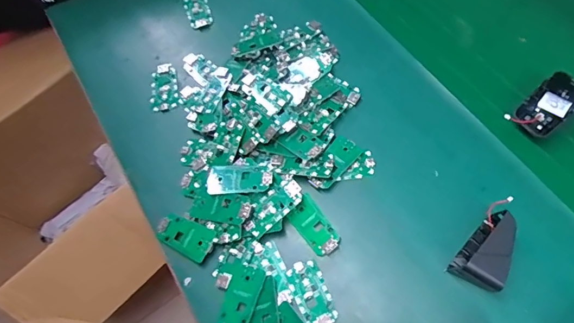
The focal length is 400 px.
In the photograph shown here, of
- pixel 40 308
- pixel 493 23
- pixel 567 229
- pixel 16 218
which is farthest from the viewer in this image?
pixel 16 218

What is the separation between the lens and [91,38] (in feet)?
1.92

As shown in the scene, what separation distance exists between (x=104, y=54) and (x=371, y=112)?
36.5 cm

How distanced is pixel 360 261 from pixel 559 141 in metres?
0.25

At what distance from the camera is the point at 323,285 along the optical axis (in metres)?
0.38

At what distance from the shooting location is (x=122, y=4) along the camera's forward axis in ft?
1.95

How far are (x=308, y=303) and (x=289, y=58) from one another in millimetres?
276

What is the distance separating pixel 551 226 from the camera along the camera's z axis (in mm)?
359

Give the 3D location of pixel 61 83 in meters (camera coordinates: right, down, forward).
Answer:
(-0.509, -0.178, 0.998)

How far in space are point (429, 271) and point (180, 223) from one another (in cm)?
24.8

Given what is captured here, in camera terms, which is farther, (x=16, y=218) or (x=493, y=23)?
(x=16, y=218)

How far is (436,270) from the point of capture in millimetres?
358

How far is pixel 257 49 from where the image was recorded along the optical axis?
49.9cm

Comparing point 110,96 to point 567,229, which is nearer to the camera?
point 567,229

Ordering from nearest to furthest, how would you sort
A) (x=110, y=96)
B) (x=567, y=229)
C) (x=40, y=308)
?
(x=567, y=229)
(x=110, y=96)
(x=40, y=308)

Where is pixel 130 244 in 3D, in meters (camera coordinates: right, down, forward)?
(-0.338, 0.181, 0.945)

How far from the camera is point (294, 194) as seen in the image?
0.40 m

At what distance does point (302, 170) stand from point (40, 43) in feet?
3.21

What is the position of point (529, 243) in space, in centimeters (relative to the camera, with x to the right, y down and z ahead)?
(22.5, 7.6, 35.1)

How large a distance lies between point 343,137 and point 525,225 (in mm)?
201

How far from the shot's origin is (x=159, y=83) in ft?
1.69

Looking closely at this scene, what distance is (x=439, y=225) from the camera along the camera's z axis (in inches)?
14.78

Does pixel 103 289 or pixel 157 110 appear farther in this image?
pixel 103 289
